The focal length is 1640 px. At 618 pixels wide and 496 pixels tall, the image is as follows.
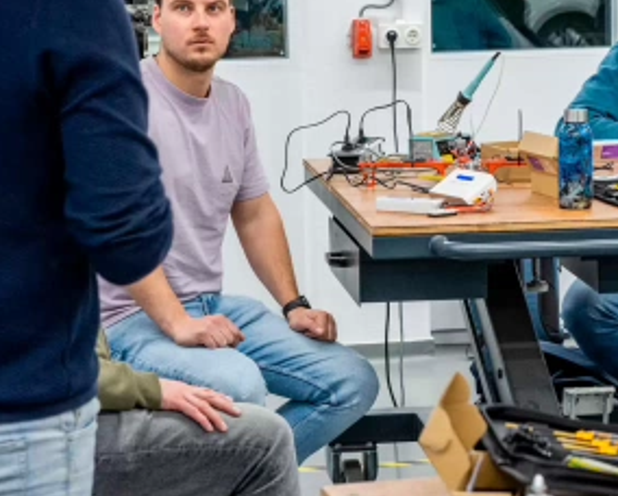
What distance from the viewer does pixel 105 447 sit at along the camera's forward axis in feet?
8.53

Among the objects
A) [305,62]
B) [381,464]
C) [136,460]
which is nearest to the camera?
[136,460]

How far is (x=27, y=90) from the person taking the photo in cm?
160

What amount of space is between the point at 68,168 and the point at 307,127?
157 inches

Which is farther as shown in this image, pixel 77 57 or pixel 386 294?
pixel 386 294

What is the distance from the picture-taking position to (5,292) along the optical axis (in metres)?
1.65

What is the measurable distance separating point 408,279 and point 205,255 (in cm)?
49

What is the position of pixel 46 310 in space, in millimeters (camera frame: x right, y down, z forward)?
(-267, 63, 1682)

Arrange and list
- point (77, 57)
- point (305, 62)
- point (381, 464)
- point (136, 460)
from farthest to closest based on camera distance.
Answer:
point (305, 62), point (381, 464), point (136, 460), point (77, 57)

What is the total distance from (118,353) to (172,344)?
103 millimetres

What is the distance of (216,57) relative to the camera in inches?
133

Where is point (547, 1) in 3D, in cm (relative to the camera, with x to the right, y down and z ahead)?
(85, -89, 582)

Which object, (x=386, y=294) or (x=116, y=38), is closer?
(x=116, y=38)

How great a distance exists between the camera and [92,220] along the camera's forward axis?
163 cm

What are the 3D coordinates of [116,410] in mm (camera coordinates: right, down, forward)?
(-304, 256, 2619)

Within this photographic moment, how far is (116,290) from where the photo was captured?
3190 millimetres

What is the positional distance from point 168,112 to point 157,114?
23 millimetres

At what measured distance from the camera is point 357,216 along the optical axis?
3060 millimetres

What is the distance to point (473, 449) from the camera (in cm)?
170

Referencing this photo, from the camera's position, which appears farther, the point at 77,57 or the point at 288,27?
the point at 288,27

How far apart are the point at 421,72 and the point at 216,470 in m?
3.14

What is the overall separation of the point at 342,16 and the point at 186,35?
2.27 m

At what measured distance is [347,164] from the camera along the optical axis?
3.70m
